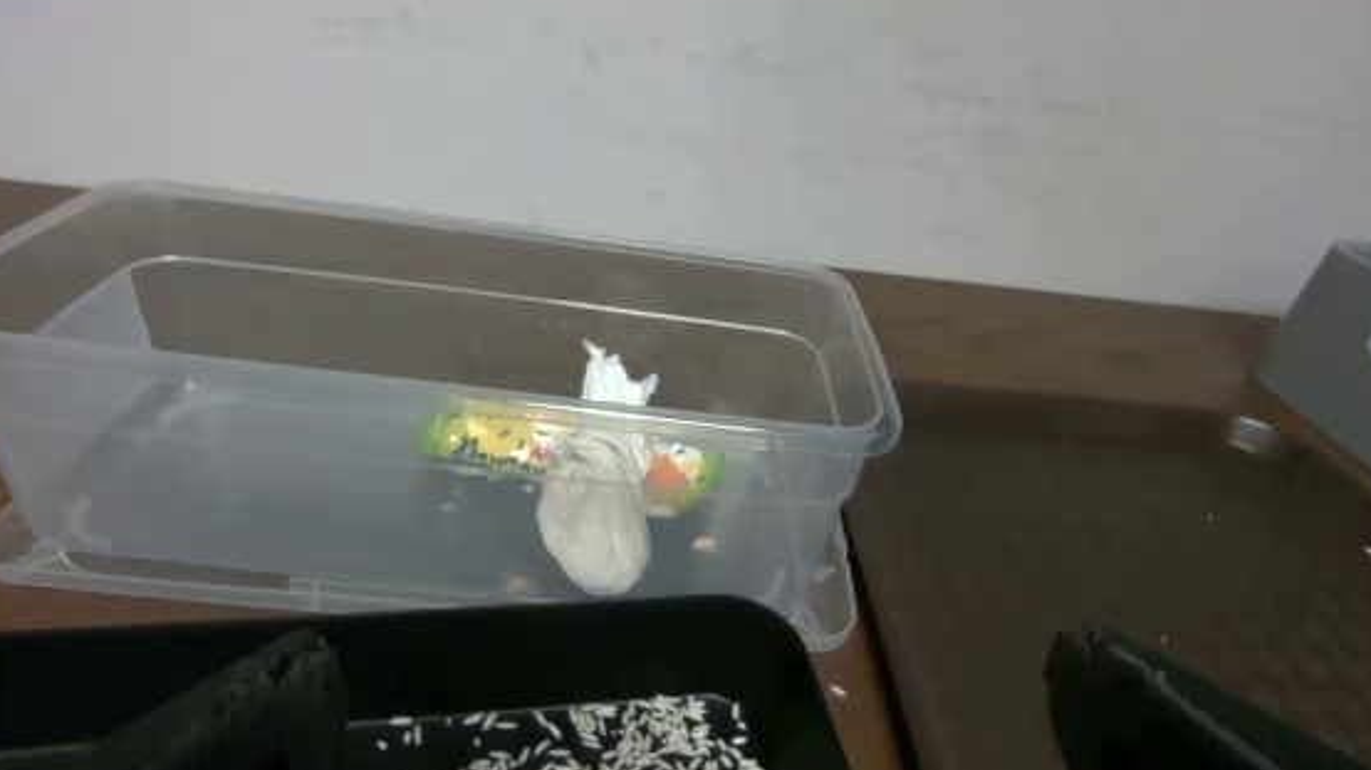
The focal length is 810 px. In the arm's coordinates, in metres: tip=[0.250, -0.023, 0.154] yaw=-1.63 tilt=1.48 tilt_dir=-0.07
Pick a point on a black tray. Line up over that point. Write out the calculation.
Black tray: at (1, 694)
Where the gripper would land: below the image
Error right in the image ≈ -0.174 m
Error up in the image ≈ 0.081 m
Image right, in the arm's axes = (cos(yaw), sin(yaw)) = (cos(-1.63), sin(-1.63)) = (-0.059, -0.998)
Image up, in the arm's axes = (-sin(yaw), cos(yaw)) = (0.998, -0.059)
Move = error right × image right + error up × image up = -0.174 × (-0.059, -0.998) + 0.081 × (0.998, -0.059) = (0.091, 0.169) m
Goal = tip + move = (0.250, -0.023) + (0.091, 0.169) = (0.341, 0.146) m
Distance to move = √(0.091² + 0.169²) = 0.192 m
Lined up before moving (within 0.02 m)? 0.192 ≥ 0.02, so no
